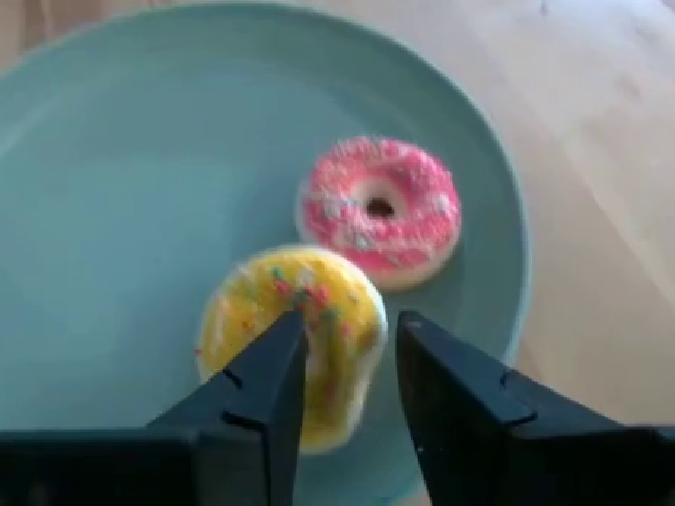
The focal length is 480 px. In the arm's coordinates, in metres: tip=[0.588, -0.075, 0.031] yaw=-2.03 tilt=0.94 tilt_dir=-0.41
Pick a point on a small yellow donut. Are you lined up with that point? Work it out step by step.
Small yellow donut: at (337, 308)
Going straight down, the gripper lands at: (356, 329)
Gap right in the picture ≈ -0.004 m
Gap up in the picture ≈ 0.003 m
Picture right, in the arm's axes = (cos(yaw), sin(yaw)) = (cos(-2.03), sin(-2.03)) = (-0.443, -0.896)
Picture up, in the arm's axes = (-sin(yaw), cos(yaw)) = (0.896, -0.443)
Move = gap right · picture right + gap up · picture up = -0.004 · (-0.443, -0.896) + 0.003 · (0.896, -0.443) = (0.004, 0.002) m
Target = tip + move = (0.588, -0.075) + (0.004, 0.002) = (0.592, -0.073) m
Distance to move = √(0.004² + 0.002²) = 0.004 m
Lined up (within 0.02 m)? 0.004 < 0.02, so yes
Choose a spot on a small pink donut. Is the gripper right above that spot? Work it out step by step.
Small pink donut: at (379, 212)
Going straight down, the gripper lands at: (356, 329)
Gap right in the picture ≈ 0.009 m
Gap up in the picture ≈ 0.039 m
Picture right, in the arm's axes = (cos(yaw), sin(yaw)) = (cos(-2.03), sin(-2.03)) = (-0.443, -0.896)
Picture up, in the arm's axes = (-sin(yaw), cos(yaw)) = (0.896, -0.443)
Move = gap right · picture right + gap up · picture up = 0.009 · (-0.443, -0.896) + 0.039 · (0.896, -0.443) = (0.031, -0.025) m
Target = tip + move = (0.588, -0.075) + (0.031, -0.025) = (0.619, -0.100) m
Distance to move = √(0.031² + (-0.025)²) = 0.040 m
Lined up (within 0.02 m)? 0.040 ≥ 0.02, so no
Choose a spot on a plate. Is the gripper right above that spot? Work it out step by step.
Plate: at (54, 203)
Going straight down, the gripper lands at: (356, 329)
Gap right in the picture ≈ -0.095 m
Gap up in the picture ≈ 0.052 m
Picture right, in the arm's axes = (cos(yaw), sin(yaw)) = (cos(-2.03), sin(-2.03)) = (-0.443, -0.896)
Picture up, in the arm's axes = (-sin(yaw), cos(yaw)) = (0.896, -0.443)
Move = gap right · picture right + gap up · picture up = -0.095 · (-0.443, -0.896) + 0.052 · (0.896, -0.443) = (0.089, 0.062) m
Target = tip + move = (0.588, -0.075) + (0.089, 0.062) = (0.677, -0.013) m
Distance to move = √(0.089² + 0.062²) = 0.108 m
Lined up (within 0.02 m)? 0.108 ≥ 0.02, so no
